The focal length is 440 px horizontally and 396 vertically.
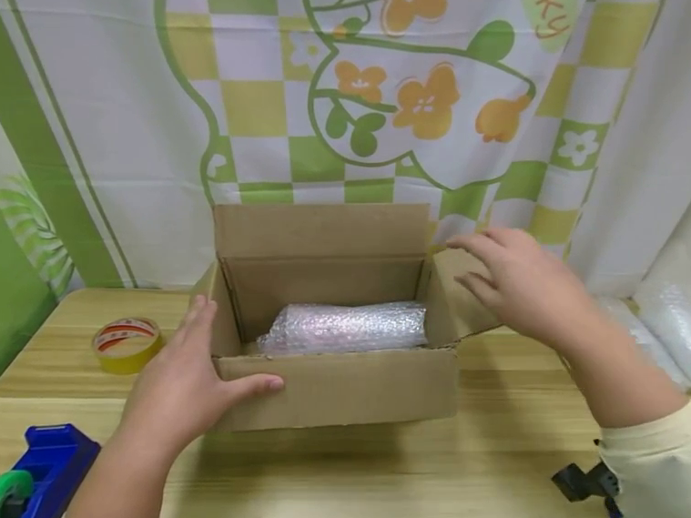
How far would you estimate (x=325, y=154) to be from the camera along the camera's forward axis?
0.60 m

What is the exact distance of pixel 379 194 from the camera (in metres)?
0.65

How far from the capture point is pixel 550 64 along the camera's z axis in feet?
1.65

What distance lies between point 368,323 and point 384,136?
0.27 metres

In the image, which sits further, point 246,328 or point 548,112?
point 246,328

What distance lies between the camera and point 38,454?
47.8 cm

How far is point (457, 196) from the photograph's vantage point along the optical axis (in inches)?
24.49

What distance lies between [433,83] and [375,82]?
0.08 metres

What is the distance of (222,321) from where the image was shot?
0.57 metres

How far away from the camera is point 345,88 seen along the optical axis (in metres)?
0.55

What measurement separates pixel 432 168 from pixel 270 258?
0.853ft

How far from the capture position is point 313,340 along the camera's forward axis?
1.831 ft

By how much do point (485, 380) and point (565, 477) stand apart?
271 millimetres

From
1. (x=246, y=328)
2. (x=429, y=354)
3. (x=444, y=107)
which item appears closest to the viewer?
(x=429, y=354)

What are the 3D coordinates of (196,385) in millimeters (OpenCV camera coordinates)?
(-127, 121, 378)

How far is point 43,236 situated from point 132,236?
0.15 metres

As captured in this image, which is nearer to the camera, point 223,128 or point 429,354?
point 429,354

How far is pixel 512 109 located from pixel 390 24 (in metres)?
0.18

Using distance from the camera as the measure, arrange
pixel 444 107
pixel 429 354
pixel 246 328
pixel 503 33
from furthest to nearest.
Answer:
pixel 246 328 > pixel 444 107 > pixel 503 33 > pixel 429 354

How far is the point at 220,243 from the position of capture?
538mm

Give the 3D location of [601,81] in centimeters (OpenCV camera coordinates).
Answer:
(31.8, -24.3, 54.4)

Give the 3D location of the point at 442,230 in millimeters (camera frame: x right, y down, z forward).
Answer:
(147, -48, 659)

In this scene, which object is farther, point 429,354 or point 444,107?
point 444,107
